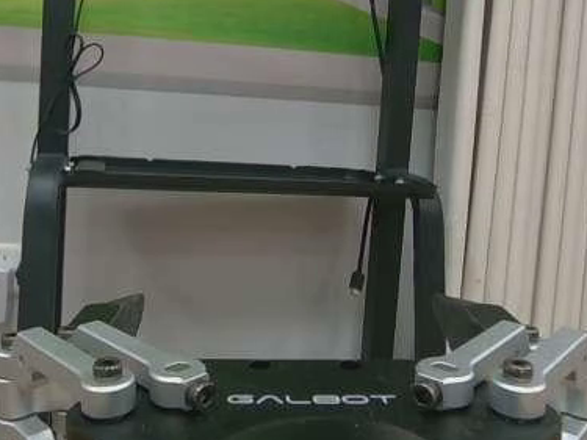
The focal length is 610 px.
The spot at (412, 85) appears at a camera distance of 951 mm.
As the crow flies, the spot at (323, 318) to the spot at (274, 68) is 448 mm.
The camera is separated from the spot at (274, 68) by 1006 mm.
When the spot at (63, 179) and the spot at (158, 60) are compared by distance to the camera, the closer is the spot at (63, 179).
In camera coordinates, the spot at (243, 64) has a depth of 992 mm.
